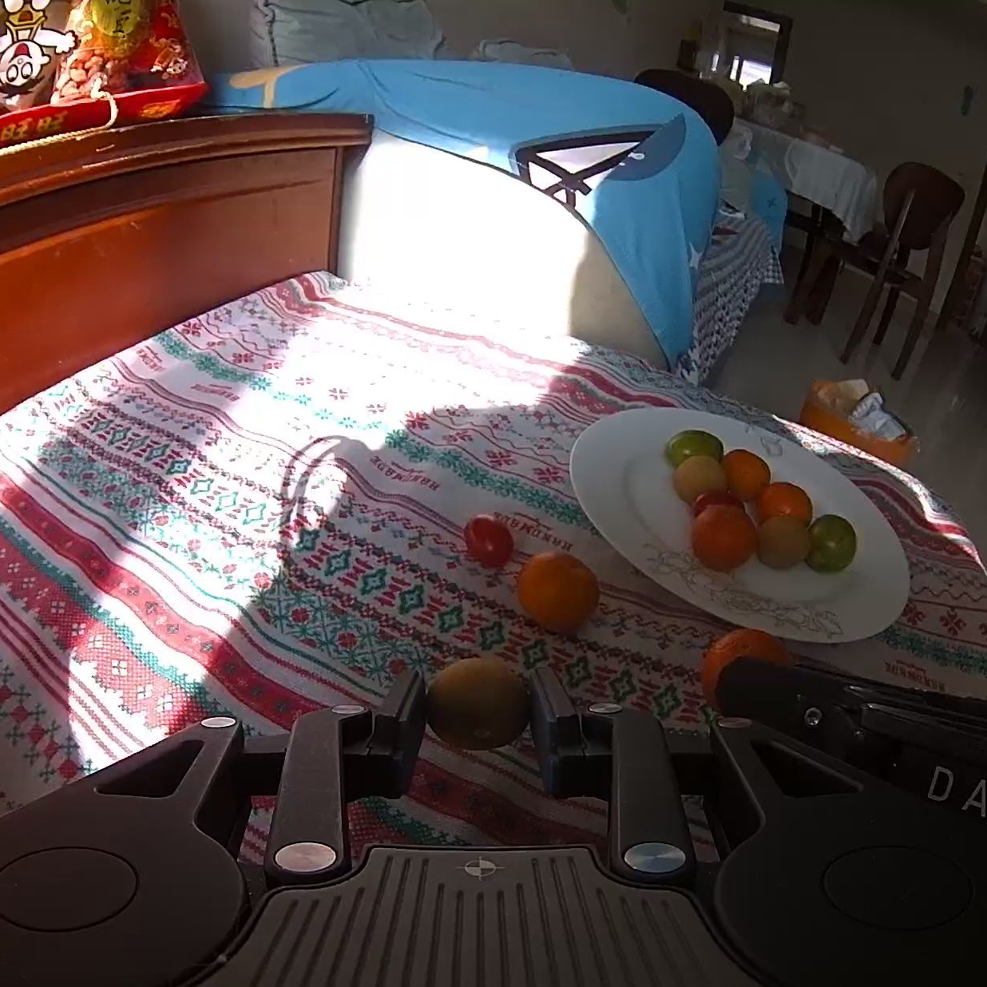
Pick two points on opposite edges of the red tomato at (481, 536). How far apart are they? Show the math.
Actual size ≈ 2.3 cm
Edges: (466, 525), (509, 557)
Size in pixels = √((509 - 466)² + (557 - 525)²) = 54 px
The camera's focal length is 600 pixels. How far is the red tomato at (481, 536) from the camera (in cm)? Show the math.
Depth = focal length · actual size / size in pixels = 600 · 2.3 / 54 = 25.6 cm
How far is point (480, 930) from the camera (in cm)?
5.0
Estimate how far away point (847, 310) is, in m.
2.256
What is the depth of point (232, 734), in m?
0.088
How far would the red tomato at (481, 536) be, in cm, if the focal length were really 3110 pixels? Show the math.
Depth = focal length · actual size / size in pixels = 3110 · 2.3 / 54 = 132.5 cm
